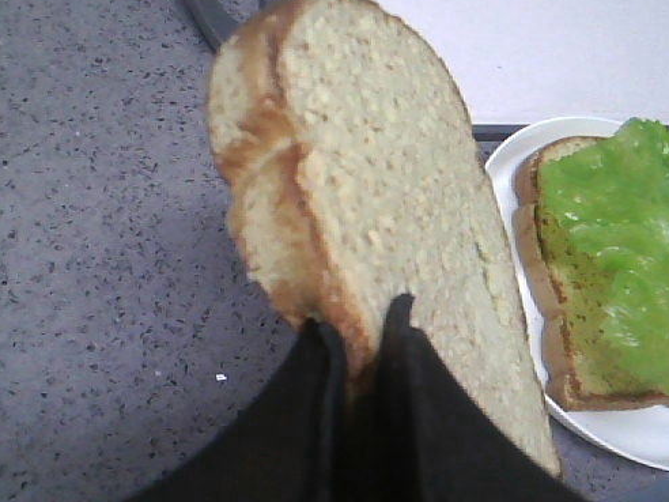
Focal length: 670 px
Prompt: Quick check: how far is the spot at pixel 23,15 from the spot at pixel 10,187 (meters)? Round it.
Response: 0.09

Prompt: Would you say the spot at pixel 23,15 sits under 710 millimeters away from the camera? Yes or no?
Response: yes

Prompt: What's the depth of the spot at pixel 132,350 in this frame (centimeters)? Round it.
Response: 26

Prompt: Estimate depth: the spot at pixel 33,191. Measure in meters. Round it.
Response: 0.28

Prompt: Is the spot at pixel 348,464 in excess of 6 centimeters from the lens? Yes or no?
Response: yes

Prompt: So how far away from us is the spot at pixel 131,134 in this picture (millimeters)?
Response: 302

